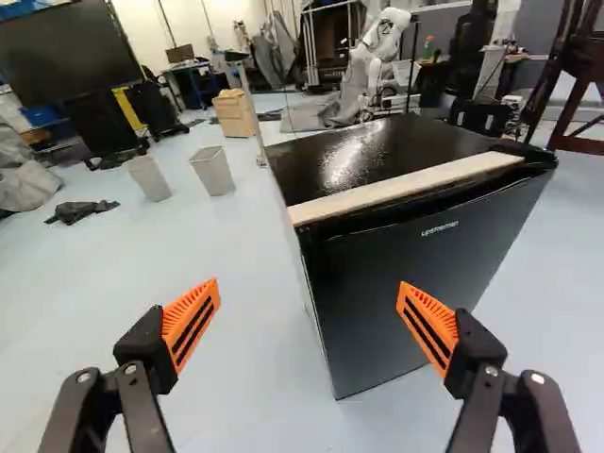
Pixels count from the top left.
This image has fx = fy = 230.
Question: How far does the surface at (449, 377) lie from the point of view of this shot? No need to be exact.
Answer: approx. 0.1 meters

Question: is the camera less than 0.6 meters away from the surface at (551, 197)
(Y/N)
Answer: N

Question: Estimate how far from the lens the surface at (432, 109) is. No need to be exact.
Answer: approx. 2.5 meters

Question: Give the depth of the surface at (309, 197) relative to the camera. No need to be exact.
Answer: approx. 0.4 meters

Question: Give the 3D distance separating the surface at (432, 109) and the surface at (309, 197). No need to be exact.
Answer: approx. 2.9 meters

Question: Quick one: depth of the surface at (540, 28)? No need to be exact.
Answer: approx. 2.1 meters

